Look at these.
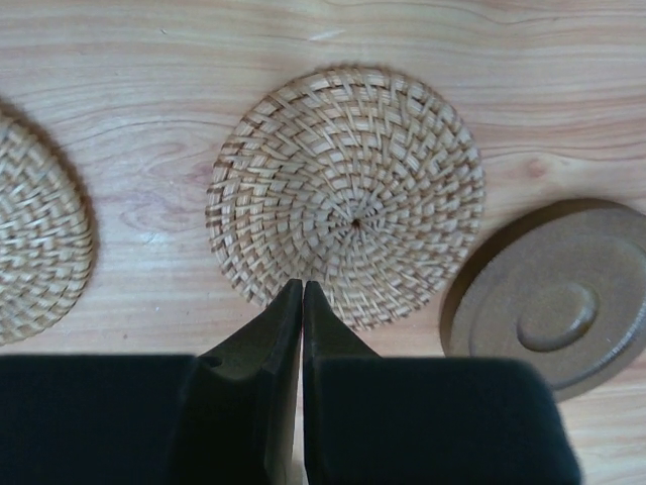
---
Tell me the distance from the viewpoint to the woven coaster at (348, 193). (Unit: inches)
5.8 inches
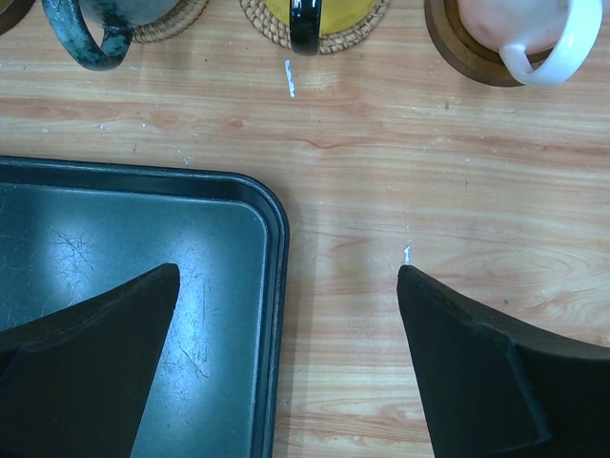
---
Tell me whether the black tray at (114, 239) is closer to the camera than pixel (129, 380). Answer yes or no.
no
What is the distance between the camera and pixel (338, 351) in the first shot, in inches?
3.3 inches
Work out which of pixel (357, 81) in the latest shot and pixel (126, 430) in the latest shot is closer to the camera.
pixel (126, 430) in the latest shot
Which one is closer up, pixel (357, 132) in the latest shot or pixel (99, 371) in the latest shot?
pixel (99, 371) in the latest shot
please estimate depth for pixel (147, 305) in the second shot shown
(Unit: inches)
4.8 inches
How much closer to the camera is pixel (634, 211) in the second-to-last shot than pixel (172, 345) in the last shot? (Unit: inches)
3.3 inches
